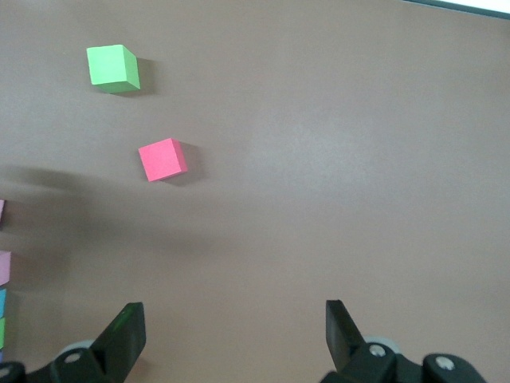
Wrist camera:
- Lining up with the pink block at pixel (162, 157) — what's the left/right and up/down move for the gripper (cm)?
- left by 14.8 cm / up by 7.7 cm
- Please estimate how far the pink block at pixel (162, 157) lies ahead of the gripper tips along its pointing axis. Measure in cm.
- 37.7 cm
